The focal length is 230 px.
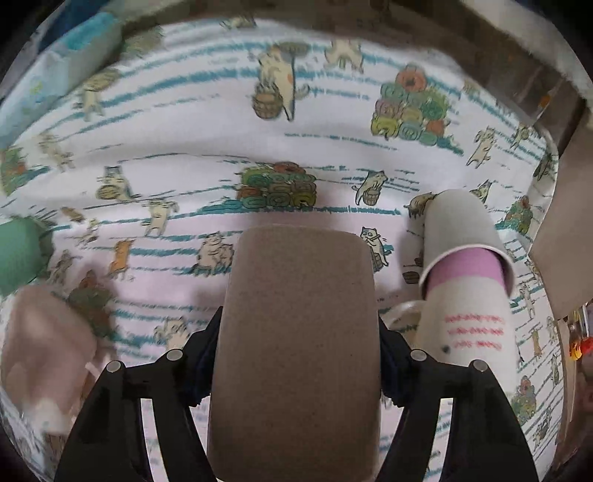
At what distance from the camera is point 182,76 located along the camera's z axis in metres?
0.093

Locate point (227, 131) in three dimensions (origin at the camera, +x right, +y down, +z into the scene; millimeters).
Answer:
(-46, -79, 133)

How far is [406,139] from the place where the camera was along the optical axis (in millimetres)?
148

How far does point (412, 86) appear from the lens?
0.366 feet

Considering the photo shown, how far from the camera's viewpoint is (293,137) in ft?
0.473

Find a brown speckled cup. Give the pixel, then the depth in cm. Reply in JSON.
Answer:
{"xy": [296, 333], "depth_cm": 7.4}

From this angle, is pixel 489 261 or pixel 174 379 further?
pixel 489 261

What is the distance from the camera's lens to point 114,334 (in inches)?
5.22

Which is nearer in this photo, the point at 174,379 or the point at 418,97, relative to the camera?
the point at 174,379

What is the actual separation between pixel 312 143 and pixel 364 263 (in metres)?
0.101

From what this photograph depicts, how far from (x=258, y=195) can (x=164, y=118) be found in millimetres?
110

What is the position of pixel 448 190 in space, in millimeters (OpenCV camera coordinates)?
(159, -63, 195)

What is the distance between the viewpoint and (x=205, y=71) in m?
0.095

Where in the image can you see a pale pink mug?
(48,352)

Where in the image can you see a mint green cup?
(18, 252)

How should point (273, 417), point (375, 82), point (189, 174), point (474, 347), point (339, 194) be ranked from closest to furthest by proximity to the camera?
point (273, 417) → point (474, 347) → point (375, 82) → point (189, 174) → point (339, 194)

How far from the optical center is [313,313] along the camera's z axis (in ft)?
0.257

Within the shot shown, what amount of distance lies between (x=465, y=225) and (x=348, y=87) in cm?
12.9

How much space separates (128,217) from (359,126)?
9.01 inches

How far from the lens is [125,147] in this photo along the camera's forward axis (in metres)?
0.121
